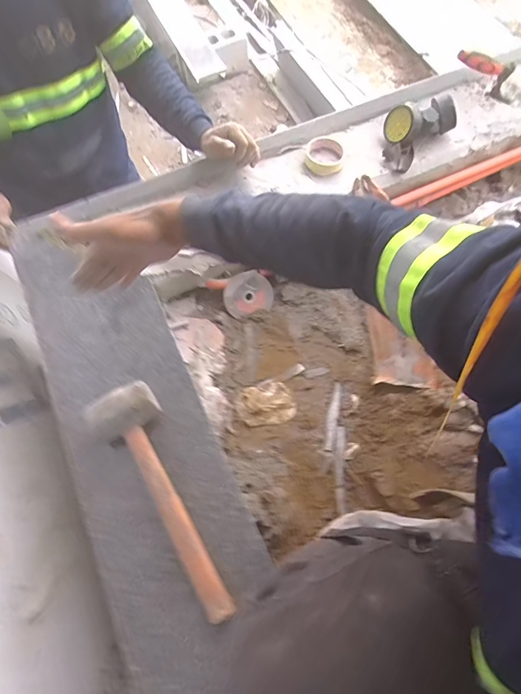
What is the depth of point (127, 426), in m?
0.504
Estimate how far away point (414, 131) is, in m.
0.784
